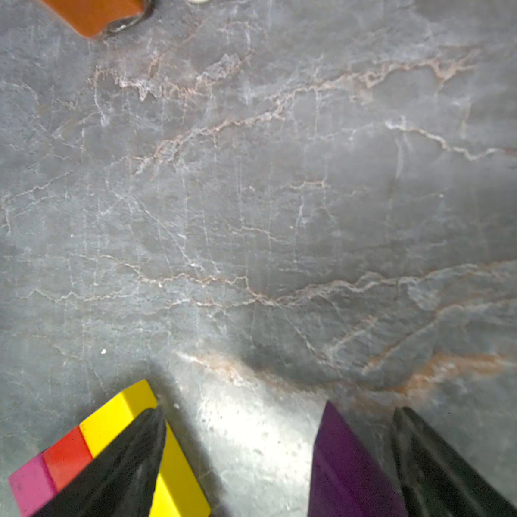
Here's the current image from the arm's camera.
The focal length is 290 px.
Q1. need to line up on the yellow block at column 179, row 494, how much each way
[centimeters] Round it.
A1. left: 4 / down: 4

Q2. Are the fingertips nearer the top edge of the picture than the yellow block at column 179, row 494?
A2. yes

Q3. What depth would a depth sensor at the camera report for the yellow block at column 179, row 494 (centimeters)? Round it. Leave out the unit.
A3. 12

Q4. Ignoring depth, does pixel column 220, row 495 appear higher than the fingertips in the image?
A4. no

